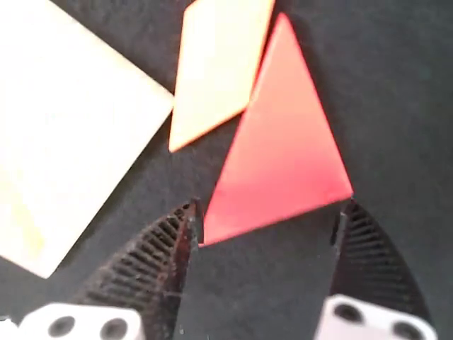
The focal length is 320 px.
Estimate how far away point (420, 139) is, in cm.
12.3
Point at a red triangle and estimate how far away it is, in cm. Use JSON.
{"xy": [280, 155], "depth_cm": 12.5}
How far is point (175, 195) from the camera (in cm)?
14.3
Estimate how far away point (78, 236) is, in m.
0.158
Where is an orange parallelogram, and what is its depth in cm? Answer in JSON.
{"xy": [216, 67], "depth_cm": 10.8}
